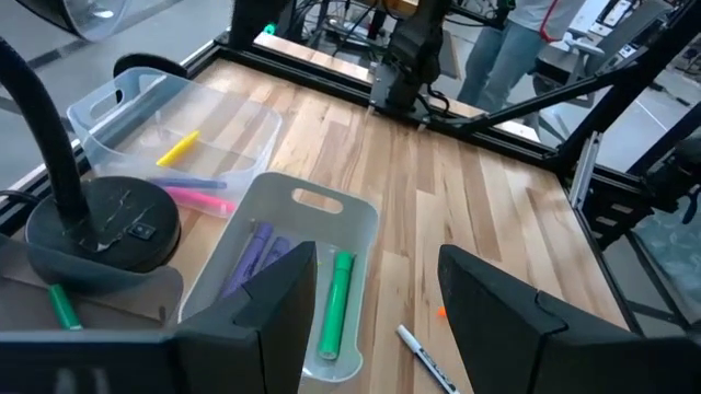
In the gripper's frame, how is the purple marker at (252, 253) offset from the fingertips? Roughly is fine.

left: 12 cm; down: 12 cm; forward: 23 cm

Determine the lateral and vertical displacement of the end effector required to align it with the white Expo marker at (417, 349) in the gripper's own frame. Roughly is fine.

right: 6 cm; down: 21 cm

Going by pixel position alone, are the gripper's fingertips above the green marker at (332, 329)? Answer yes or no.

yes

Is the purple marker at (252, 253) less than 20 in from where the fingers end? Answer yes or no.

yes

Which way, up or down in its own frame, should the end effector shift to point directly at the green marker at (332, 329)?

down

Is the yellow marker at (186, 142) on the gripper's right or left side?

left

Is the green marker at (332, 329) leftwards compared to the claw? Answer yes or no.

yes

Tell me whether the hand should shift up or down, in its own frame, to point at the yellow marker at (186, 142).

down

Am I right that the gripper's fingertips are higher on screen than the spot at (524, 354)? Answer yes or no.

yes

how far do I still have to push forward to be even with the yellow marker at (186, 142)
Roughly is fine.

38 cm

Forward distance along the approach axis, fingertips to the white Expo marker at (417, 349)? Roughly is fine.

19 cm

